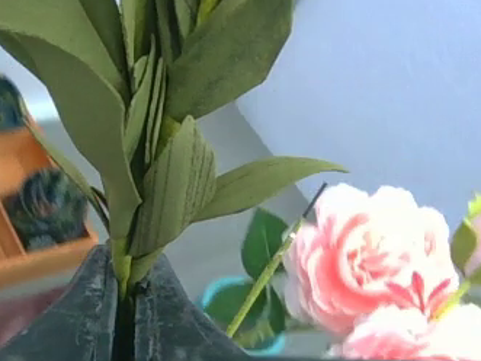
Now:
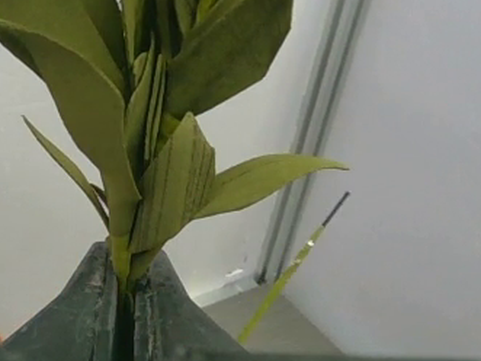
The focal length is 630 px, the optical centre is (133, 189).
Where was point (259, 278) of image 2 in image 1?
hidden
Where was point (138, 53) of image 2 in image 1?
moved
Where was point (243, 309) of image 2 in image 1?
hidden
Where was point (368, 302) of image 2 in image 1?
[312, 123]
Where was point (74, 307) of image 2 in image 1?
on the gripper
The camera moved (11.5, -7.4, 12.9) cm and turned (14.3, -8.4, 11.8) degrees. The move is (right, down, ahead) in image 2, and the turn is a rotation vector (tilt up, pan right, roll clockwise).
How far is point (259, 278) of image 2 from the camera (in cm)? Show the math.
Match in image 1: hidden, so can't triangulate
Depth by eye ≈ 89.4 cm
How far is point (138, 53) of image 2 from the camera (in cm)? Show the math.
Match in image 1: it moved, so can't triangulate
Depth by eye ≈ 10.7 cm
